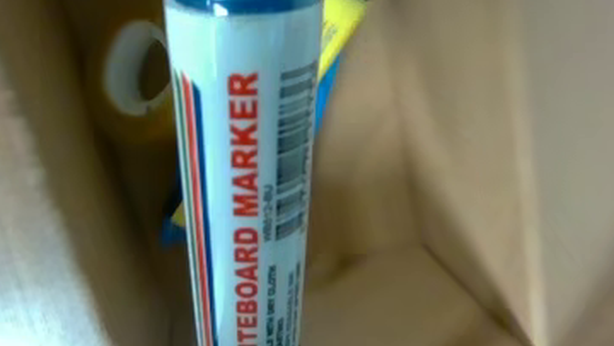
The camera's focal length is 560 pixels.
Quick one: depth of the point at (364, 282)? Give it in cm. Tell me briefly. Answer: The z-distance from the camera to the point at (364, 282) is 26.1 cm.
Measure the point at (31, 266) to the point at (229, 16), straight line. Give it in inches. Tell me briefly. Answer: The estimated distance from the point at (229, 16) to the point at (31, 266) is 9.4 in.
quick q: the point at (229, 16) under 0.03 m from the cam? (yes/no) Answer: no
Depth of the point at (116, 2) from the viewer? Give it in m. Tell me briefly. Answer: Along the camera's viewing axis, the point at (116, 2) is 0.221 m out.
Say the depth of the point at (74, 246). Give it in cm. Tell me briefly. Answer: The point at (74, 246) sits 15.2 cm from the camera.
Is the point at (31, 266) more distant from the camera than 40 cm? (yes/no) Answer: no
